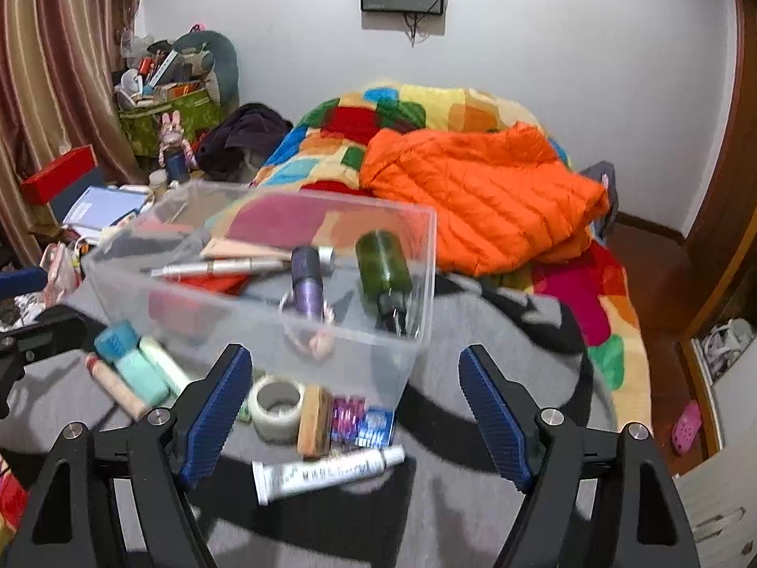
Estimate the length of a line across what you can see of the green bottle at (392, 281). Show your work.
Physical span ≈ 4.3 cm
Edge pixels: (361, 287), (411, 278)
Span in pixels = √((411 - 361)² + (287 - 278)²) = 51 px
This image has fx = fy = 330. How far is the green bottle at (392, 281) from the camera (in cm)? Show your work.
Depth = focal length × physical span / span in pixels = 330 × 4.3 / 51 = 27.8 cm
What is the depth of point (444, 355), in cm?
23.8
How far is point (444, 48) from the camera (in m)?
1.326
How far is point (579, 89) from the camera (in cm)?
121.4
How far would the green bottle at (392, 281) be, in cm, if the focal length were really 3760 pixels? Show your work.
Depth = focal length × physical span / span in pixels = 3760 × 4.3 / 51 = 317.0 cm
